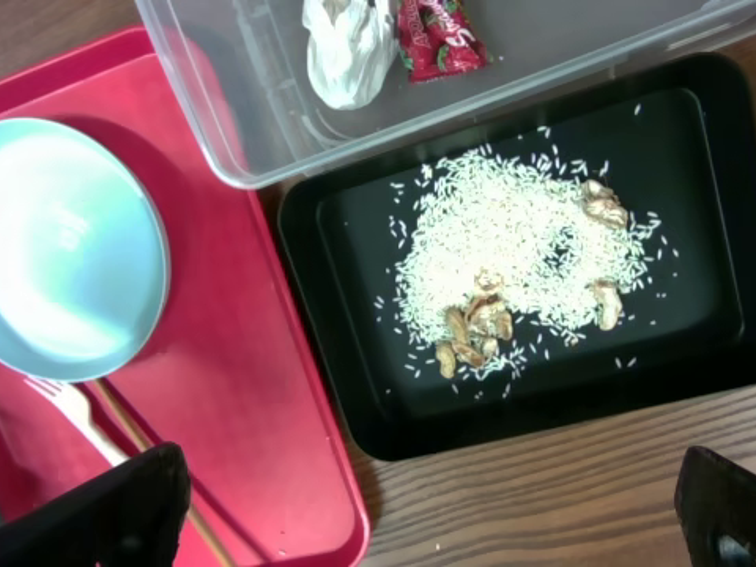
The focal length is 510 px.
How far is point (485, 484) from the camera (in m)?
0.364
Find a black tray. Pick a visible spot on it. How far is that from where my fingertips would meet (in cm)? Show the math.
Where the fingertips would meet: at (430, 470), depth ≈ 9.5 cm
Black tray: at (679, 147), depth ≈ 30.5 cm
Forward = object depth - fingertip depth = 30.5 - 9.5 = 21.0 cm
Right of the fingertips ≈ 14.9 cm
Down from the fingertips ≈ -11.6 cm
Total distance = sqrt(forward^2 + right^2 + down^2) = sqrt(21.0^2 + 14.9^2 + (-11.6)^2) = 28.2 cm
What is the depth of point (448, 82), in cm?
31.1
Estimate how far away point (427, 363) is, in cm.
35.2
